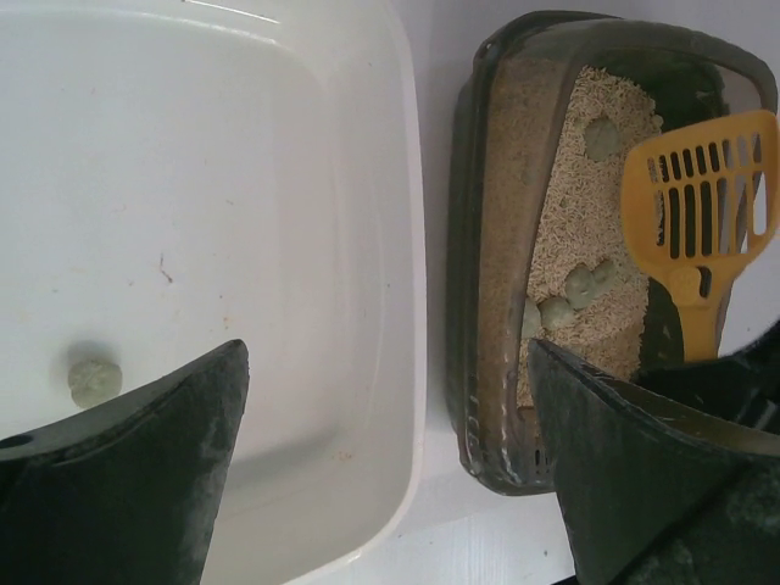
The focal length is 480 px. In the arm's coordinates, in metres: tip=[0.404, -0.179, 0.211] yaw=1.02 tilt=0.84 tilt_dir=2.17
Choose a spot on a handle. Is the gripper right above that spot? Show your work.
Handle: pixel (697, 319)
Spot straight below the gripper: (272, 287)
Error right in the image: about 0.265 m
Error up in the image: about -0.024 m
Image right, in the arm's axes = (cos(yaw), sin(yaw)) = (cos(1.02), sin(1.02)) = (0.523, 0.852)
Image up, in the arm's axes = (-sin(yaw), cos(yaw)) = (-0.852, 0.523)
Move = error right * image right + error up * image up = 0.265 * (0.523, 0.852) + (-0.024) * (-0.852, 0.523) = (0.159, 0.213) m
Target = tip + move = (0.404, -0.179) + (0.159, 0.213) = (0.563, 0.034) m
Distance to move = sqrt(0.159^2 + 0.213^2) = 0.266 m
Lined up (within 0.02 m)? 0.266 >= 0.02, so no
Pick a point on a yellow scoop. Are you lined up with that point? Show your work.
Yellow scoop: pixel (691, 194)
Spot straight below the gripper: (272, 287)
Error right in the image: about 0.285 m
Error up in the image: about 0.063 m
Image right, in the arm's axes = (cos(yaw), sin(yaw)) = (cos(1.02), sin(1.02)) = (0.523, 0.852)
Image up, in the arm's axes = (-sin(yaw), cos(yaw)) = (-0.852, 0.523)
Move = error right * image right + error up * image up = 0.285 * (0.523, 0.852) + 0.063 * (-0.852, 0.523) = (0.095, 0.276) m
Target = tip + move = (0.404, -0.179) + (0.095, 0.276) = (0.499, 0.097) m
Distance to move = sqrt(0.095^2 + 0.276^2) = 0.292 m
Lined up (within 0.02 m)? 0.292 >= 0.02, so no
